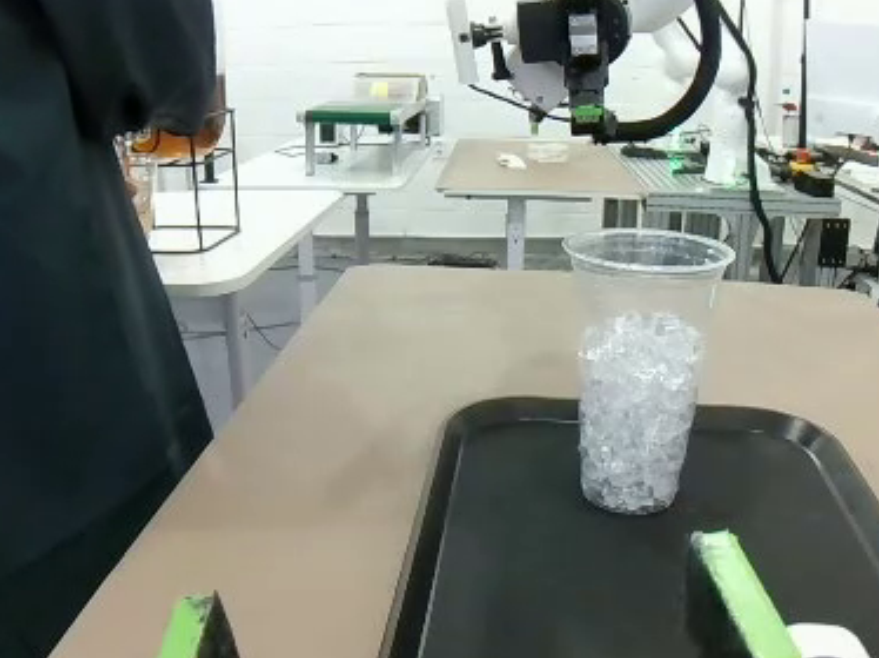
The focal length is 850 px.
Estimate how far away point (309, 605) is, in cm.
39.3
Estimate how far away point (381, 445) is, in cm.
54.8
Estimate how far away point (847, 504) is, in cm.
46.1
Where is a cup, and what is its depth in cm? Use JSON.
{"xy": [647, 283], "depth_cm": 40.6}
